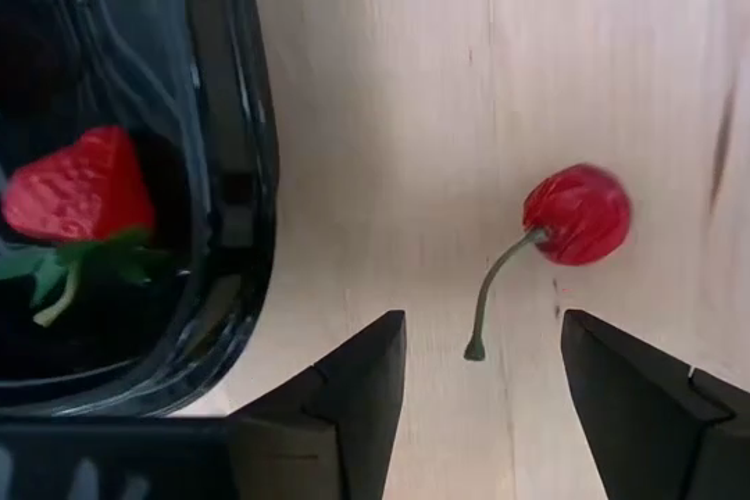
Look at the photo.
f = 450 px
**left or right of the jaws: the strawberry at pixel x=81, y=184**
left

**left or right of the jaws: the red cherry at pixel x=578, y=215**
right

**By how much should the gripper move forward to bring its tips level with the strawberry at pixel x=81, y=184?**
12 mm

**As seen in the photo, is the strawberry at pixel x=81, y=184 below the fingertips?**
no

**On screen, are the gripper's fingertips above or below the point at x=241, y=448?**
above

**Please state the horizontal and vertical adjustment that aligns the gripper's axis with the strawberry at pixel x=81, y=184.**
96 mm to the left and 34 mm up

